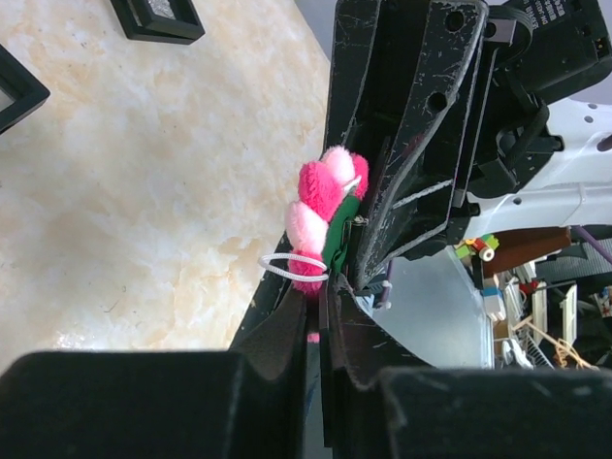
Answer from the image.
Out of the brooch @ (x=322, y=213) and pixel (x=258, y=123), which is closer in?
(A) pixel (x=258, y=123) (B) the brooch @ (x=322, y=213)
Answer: (B)
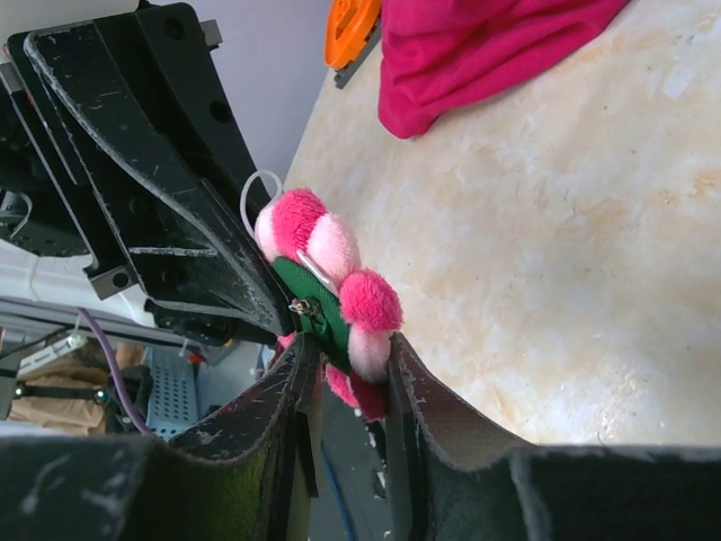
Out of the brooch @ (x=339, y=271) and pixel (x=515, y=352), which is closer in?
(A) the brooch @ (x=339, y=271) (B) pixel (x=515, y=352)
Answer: (A)
